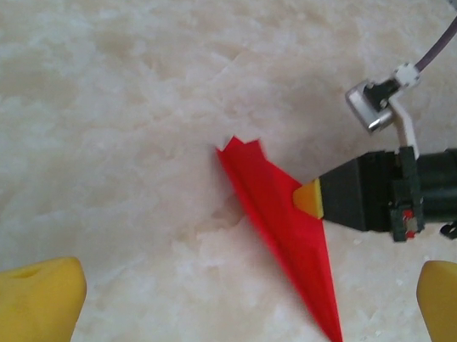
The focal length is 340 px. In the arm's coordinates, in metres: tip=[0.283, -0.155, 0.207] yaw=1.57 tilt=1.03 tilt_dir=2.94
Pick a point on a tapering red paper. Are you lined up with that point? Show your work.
Tapering red paper: at (292, 234)
Spot straight below the gripper: (170, 325)
Error right in the image ~ 0.092 m
Error up in the image ~ 0.071 m
Image right, in the arm's axes = (cos(yaw), sin(yaw)) = (cos(1.57), sin(1.57)) = (0.001, 1.000)
Image up, in the arm's axes = (-sin(yaw), cos(yaw)) = (-1.000, 0.001)
Move = error right * image right + error up * image up = 0.092 * (0.001, 1.000) + 0.071 * (-1.000, 0.001) = (-0.071, 0.092) m
Target = tip + move = (0.283, -0.155) + (-0.071, 0.092) = (0.212, -0.063) m
Distance to move = sqrt((-0.071)**2 + 0.092**2) = 0.116 m
Lined up (within 0.02 m)? 0.116 >= 0.02, so no
